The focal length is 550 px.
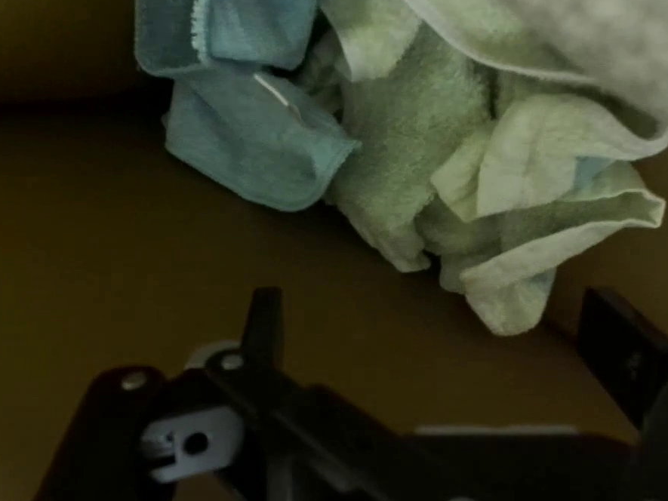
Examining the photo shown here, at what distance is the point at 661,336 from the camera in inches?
5.03

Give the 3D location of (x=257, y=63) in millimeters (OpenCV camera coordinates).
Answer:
(-33, -80, 235)

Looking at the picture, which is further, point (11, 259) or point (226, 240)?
point (226, 240)

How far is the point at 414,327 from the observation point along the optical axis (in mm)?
262

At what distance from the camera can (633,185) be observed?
218 millimetres

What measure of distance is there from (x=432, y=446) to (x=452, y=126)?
7.22 inches

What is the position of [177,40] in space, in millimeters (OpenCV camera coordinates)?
(-79, -105, 276)

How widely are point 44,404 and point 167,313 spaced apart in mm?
57

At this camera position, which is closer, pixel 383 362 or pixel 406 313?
pixel 383 362

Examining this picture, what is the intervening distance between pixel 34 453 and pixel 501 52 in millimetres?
195

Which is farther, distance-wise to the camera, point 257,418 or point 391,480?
point 257,418

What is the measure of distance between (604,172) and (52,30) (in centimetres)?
24.0

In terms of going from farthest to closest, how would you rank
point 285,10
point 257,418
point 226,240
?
1. point 226,240
2. point 285,10
3. point 257,418

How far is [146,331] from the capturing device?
0.192 m

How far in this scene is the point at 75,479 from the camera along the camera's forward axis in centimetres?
8.2

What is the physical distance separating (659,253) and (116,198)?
244 mm

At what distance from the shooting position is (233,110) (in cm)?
27.3

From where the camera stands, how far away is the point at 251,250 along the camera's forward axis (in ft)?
0.846

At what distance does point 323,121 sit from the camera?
9.37 inches

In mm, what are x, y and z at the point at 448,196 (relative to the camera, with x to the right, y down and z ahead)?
(49, -23, 237)

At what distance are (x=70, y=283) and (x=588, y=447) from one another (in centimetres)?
17.1

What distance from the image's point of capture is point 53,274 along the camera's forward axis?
195 millimetres

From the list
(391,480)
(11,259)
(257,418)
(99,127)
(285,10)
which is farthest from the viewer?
(99,127)
